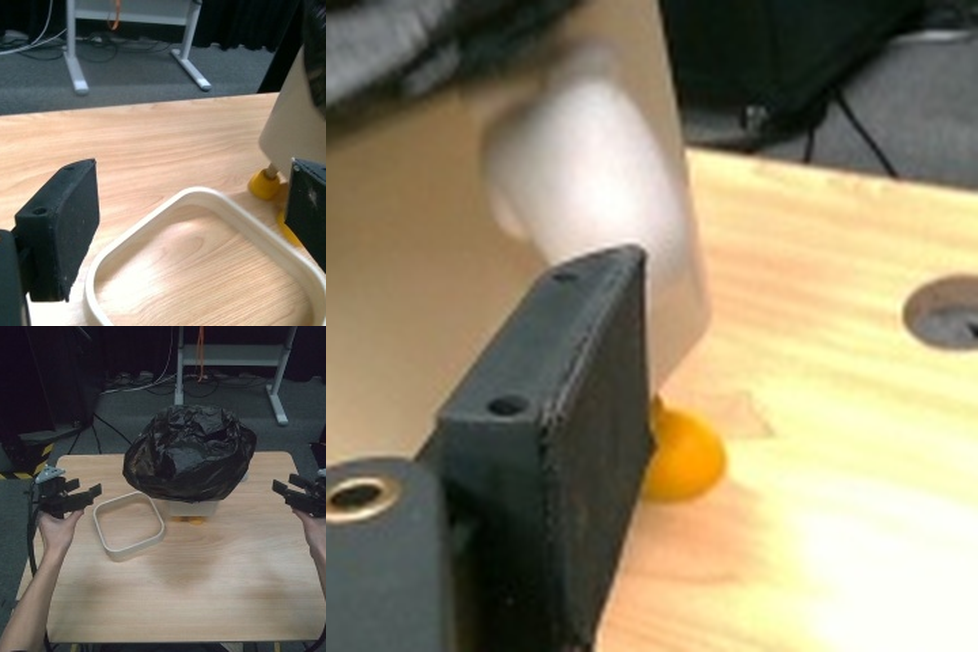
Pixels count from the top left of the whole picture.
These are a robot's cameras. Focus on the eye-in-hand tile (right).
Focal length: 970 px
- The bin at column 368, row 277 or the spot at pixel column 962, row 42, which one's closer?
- The nearer one is the bin at column 368, row 277.
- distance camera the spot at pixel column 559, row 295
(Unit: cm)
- Roughly 9.5 centimeters.
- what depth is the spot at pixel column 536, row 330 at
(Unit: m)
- It's about 0.087 meters away.
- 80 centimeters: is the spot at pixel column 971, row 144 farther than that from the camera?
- Yes
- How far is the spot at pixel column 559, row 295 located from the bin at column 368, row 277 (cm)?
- ~13.1 centimeters
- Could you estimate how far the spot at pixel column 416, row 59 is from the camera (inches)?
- I'd say 6.1 inches.
